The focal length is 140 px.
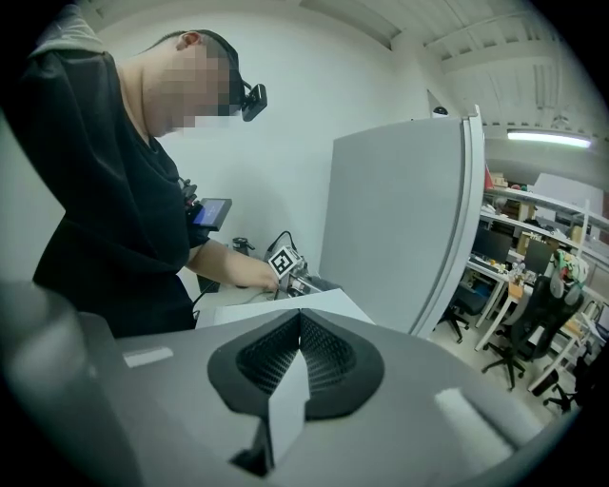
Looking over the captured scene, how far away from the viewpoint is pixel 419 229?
1.108ft

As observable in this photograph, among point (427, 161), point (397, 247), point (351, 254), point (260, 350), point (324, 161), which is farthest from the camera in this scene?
point (324, 161)

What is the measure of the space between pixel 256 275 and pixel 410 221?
0.47 metres

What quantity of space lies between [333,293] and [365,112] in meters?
1.07

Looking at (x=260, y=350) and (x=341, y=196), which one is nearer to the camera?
(x=260, y=350)

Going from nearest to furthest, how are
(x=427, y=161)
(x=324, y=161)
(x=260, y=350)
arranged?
(x=260, y=350), (x=427, y=161), (x=324, y=161)

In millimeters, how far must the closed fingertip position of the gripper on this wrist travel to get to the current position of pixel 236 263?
327

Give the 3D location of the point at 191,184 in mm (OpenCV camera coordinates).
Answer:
(-529, -261, 562)

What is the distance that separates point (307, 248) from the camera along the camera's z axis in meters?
0.86

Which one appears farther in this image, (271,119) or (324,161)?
(324,161)

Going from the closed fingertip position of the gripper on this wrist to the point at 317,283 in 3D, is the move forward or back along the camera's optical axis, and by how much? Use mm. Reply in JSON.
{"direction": "forward", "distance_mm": 269}

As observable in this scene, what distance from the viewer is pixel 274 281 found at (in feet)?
1.28

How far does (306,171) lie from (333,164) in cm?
17.0

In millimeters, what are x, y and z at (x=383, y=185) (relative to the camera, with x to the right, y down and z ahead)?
(261, -173, 421)

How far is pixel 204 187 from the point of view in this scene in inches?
23.14

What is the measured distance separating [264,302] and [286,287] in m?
0.09

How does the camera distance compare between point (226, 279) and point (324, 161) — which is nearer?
point (226, 279)

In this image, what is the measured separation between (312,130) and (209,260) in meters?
0.77

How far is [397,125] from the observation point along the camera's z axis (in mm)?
333

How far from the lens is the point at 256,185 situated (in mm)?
666

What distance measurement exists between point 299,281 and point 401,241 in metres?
0.33

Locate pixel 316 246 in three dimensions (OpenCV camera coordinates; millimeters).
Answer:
(82, 49, 874)

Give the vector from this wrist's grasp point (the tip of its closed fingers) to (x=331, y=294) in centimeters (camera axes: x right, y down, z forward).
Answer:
(7.5, 7.9, 21.9)

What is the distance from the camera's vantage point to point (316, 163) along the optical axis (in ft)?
2.38

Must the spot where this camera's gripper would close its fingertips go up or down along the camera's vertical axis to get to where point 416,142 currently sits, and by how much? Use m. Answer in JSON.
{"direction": "up", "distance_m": 0.327}

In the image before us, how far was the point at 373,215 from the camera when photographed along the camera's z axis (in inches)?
18.41

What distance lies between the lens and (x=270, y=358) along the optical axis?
69 mm
